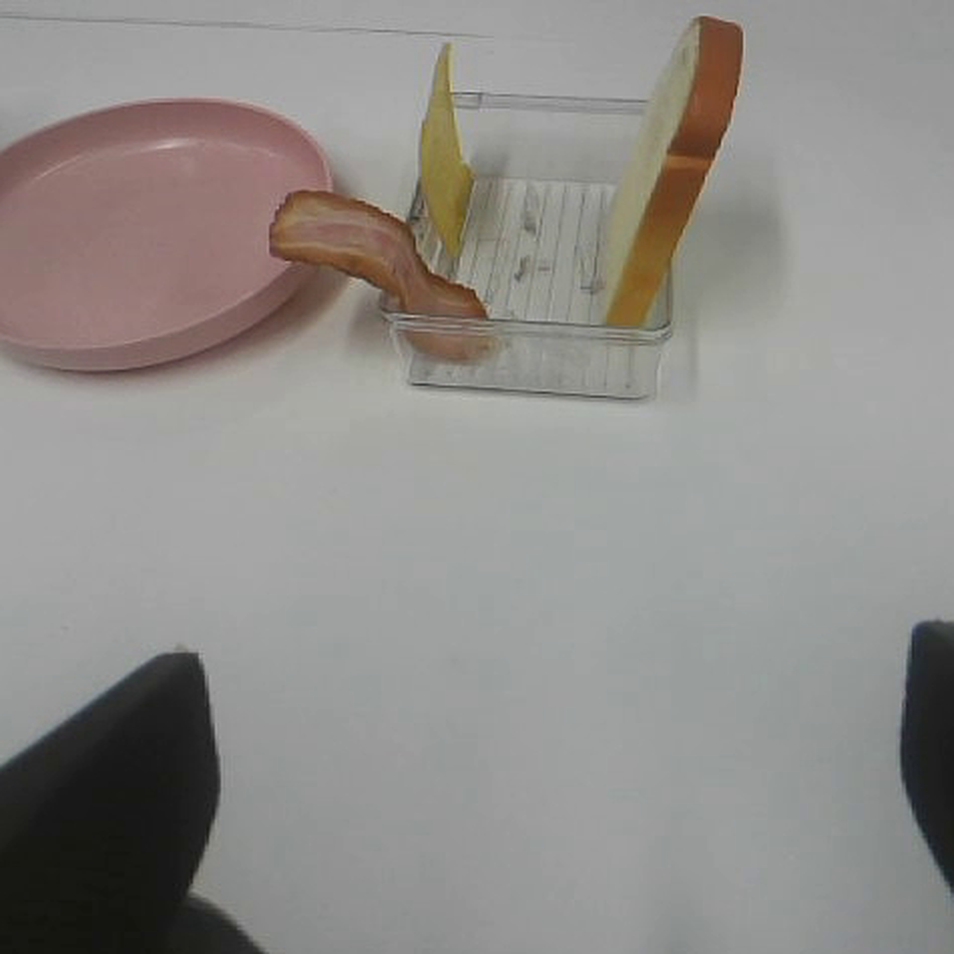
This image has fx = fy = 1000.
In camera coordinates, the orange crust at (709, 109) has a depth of 40.4 centimeters.
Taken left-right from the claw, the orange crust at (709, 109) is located 7.3 centimeters to the right.
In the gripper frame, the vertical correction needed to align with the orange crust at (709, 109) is 5.4 centimeters up.
